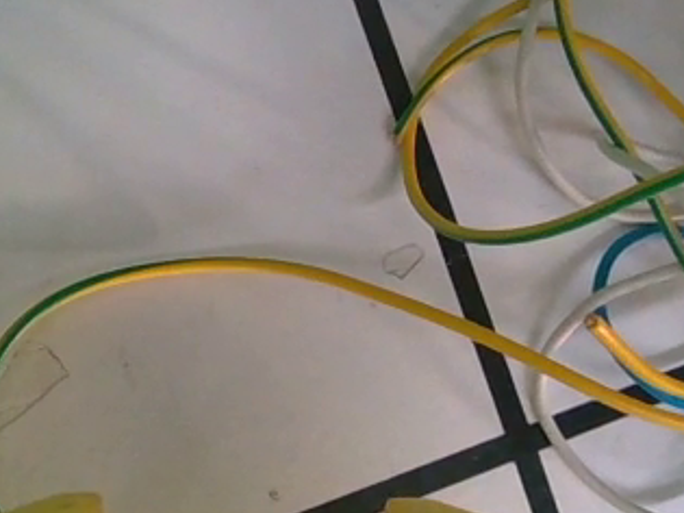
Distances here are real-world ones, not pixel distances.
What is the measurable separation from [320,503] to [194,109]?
2.27 inches

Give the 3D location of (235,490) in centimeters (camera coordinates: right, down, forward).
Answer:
(-1.5, 3.1, 11.6)

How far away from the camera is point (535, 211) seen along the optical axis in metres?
0.135

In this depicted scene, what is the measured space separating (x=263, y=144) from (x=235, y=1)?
0.072ft

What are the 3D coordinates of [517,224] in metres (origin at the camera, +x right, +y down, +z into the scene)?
(0.026, -0.005, 0.133)

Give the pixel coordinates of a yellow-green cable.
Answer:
(194,272)

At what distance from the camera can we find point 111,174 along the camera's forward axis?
0.382 feet

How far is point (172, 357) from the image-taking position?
0.380ft

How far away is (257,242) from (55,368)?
3.3 centimetres

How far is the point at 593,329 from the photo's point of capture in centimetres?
13.1

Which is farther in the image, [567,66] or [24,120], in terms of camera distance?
[567,66]

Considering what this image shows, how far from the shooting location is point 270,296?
12.1 centimetres

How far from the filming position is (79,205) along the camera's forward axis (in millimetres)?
115

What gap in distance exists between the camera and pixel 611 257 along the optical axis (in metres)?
0.135

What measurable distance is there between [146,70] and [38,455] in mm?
55

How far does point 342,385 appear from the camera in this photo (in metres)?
0.122

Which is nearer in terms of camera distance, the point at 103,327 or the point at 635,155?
the point at 103,327

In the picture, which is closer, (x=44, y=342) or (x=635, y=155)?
(x=44, y=342)
